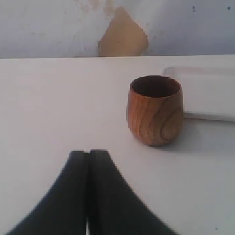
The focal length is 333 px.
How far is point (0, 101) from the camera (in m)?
0.561
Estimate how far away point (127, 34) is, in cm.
69.6
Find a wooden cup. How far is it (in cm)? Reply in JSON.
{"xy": [155, 110], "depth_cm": 39.7}
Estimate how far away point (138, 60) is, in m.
0.682
